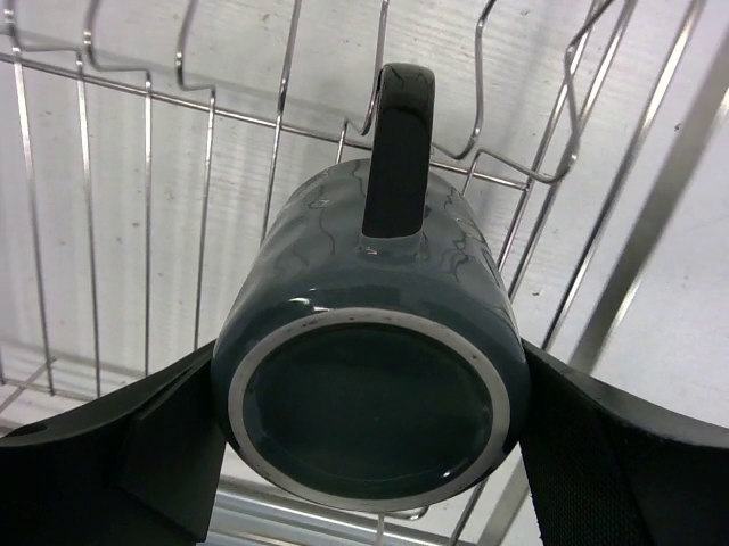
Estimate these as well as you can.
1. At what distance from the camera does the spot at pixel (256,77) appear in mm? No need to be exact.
219 millimeters
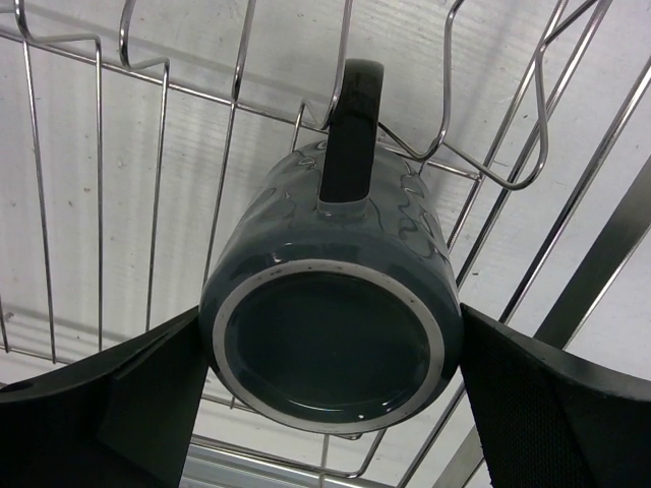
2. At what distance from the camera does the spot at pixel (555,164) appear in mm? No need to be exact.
202 millimeters
